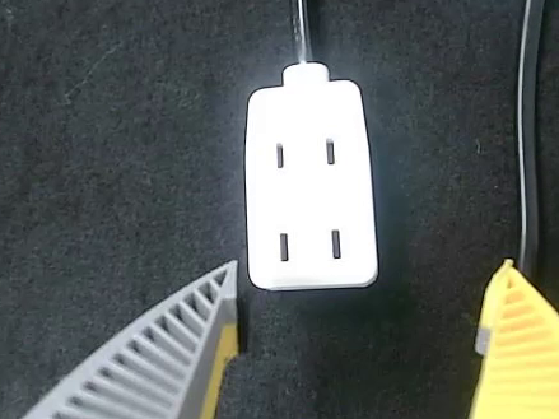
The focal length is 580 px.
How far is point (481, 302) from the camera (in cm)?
14.2
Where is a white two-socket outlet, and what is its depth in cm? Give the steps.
Position in the image: (307, 163)
Endpoints: (304, 64), (314, 287)
Apparent size = sqrt((314 - 304)^2 + (287 - 64)^2) = 223 px
Real size: about 5.6 cm
Distance = focal length * real size / apparent size = 580 * 5.6 / 223 = 14.6 cm
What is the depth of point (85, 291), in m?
0.154
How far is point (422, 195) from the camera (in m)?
0.147
